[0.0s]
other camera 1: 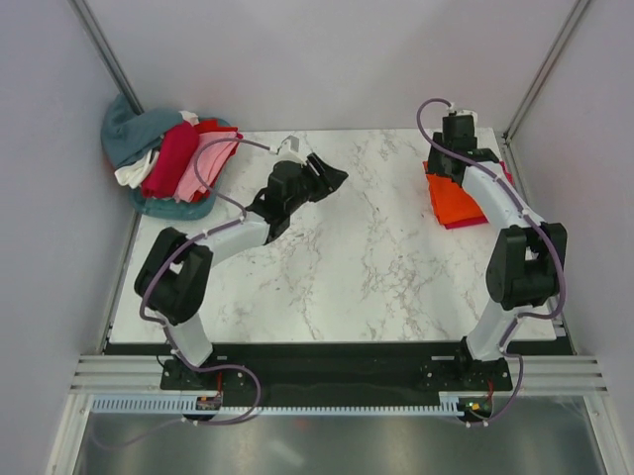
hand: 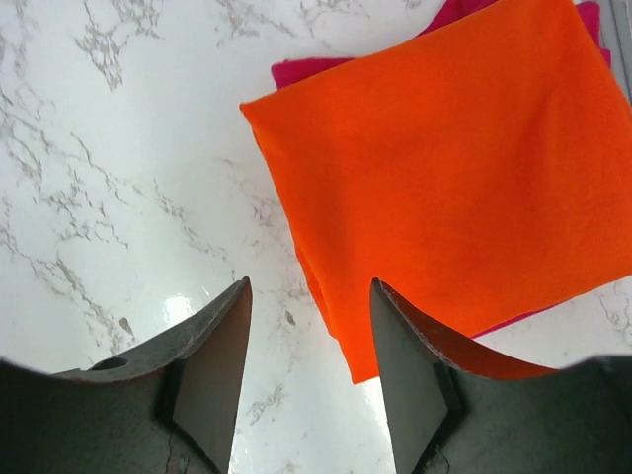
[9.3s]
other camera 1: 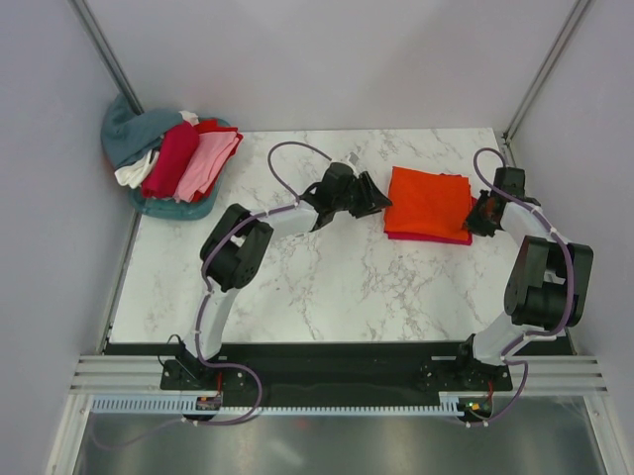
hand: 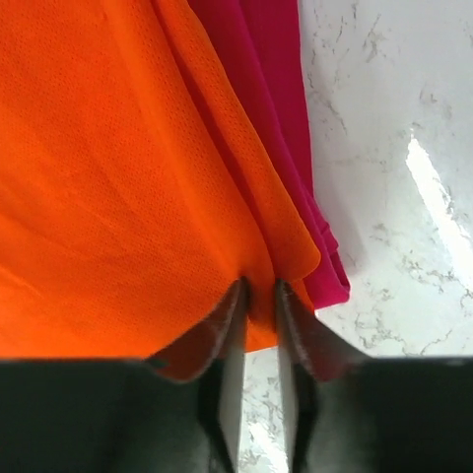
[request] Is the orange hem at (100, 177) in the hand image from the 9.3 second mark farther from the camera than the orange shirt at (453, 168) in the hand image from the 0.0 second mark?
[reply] No
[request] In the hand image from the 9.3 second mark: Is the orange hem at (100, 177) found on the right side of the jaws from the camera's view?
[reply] No
